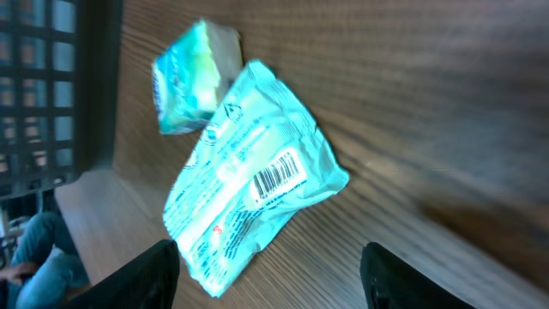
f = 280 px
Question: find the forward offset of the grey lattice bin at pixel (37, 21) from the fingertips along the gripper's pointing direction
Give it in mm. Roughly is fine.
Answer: 195 mm

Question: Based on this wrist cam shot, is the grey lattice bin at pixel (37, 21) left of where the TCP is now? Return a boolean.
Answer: true

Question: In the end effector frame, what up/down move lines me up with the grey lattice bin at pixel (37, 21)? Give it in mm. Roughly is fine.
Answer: up: 76 mm

